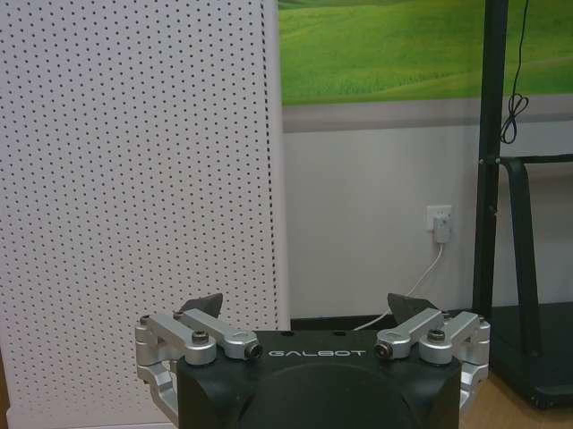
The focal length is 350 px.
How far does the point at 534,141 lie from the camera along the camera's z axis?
1146 mm

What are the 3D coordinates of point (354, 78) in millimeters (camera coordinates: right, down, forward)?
(212, -448, 1102)

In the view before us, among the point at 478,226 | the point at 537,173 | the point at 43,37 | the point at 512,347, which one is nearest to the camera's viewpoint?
the point at 43,37

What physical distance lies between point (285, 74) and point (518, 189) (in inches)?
28.90

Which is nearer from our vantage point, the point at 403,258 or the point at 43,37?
the point at 43,37

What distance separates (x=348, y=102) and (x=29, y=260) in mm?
930

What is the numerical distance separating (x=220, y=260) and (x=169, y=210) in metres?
0.128

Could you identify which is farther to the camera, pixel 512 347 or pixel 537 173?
pixel 537 173

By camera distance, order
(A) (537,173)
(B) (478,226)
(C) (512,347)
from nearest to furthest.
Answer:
(C) (512,347), (B) (478,226), (A) (537,173)

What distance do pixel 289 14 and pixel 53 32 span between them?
702mm

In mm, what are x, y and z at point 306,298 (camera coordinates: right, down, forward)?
(67, 269, 1218)

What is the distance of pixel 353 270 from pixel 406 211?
26.5 cm

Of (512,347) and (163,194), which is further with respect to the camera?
(512,347)

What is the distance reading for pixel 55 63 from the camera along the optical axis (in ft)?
1.934

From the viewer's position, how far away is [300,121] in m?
1.120

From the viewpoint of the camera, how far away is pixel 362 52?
109.0 cm

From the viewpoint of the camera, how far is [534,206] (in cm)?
116.8

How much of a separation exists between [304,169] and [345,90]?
0.276 metres

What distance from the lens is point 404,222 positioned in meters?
1.180

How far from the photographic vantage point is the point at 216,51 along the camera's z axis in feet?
1.942

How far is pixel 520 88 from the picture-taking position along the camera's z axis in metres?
1.118

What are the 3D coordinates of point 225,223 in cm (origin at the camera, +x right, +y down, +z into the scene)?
(-11.1, 0.5, 63.5)

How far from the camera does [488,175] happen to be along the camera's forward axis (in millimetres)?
1018
